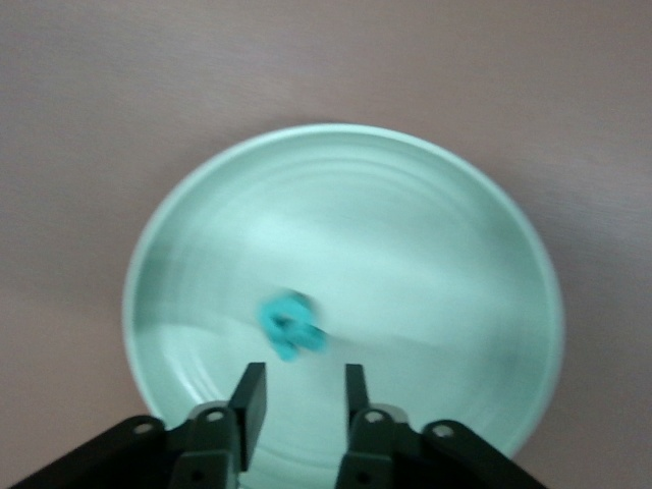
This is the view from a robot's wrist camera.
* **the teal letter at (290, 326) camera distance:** 198 mm
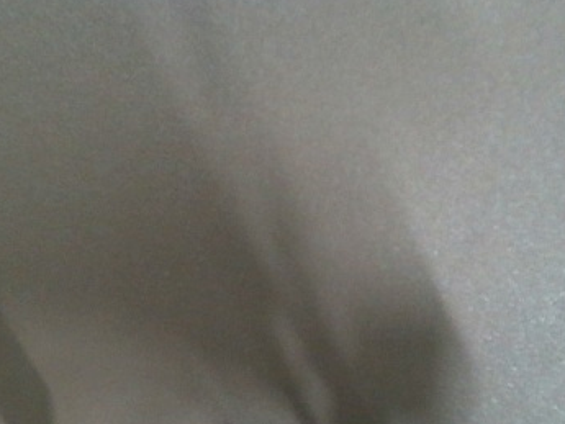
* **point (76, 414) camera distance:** 155 mm
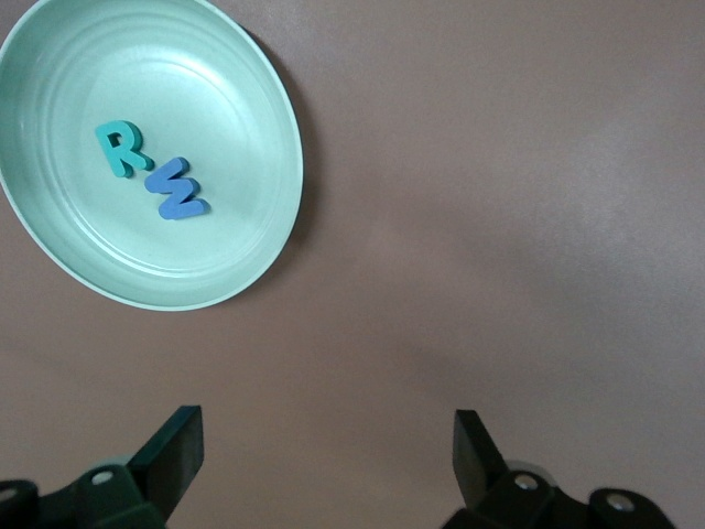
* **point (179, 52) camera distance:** 260 mm
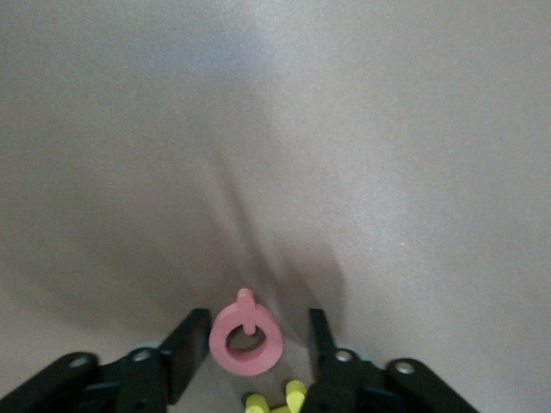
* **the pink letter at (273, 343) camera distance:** 146 mm
